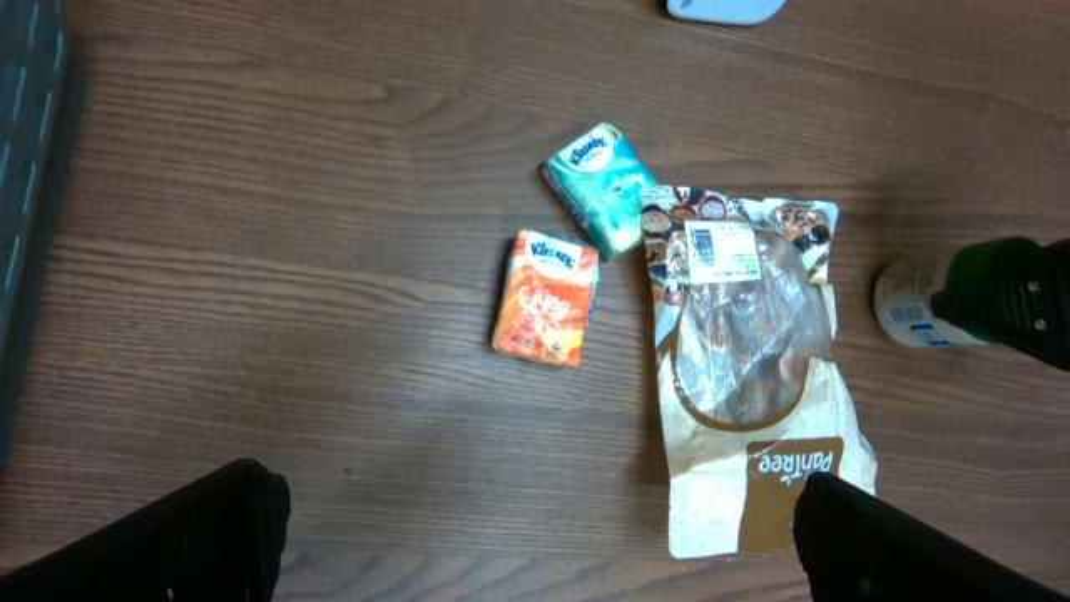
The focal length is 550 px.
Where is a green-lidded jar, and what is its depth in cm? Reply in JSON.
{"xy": [982, 295], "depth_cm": 32.1}
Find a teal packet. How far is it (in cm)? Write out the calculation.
Location: (596, 174)
Endpoints: (573, 142), (641, 233)
Size in the image = sqrt((641 - 573)^2 + (233 - 142)^2) = 114 px
Actual size: about 7.1 cm
Depth = focal length * actual size / size in the image = 550 * 7.1 / 114 = 34.3 cm
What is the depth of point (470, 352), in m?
0.33
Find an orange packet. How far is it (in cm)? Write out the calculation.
Location: (552, 281)
Endpoints: (533, 358), (561, 241)
Size in the image = sqrt((561 - 533)^2 + (358 - 241)^2) = 120 px
Actual size: about 7.1 cm
Depth = focal length * actual size / size in the image = 550 * 7.1 / 120 = 32.5 cm
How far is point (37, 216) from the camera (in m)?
0.27
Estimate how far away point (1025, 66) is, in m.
0.48
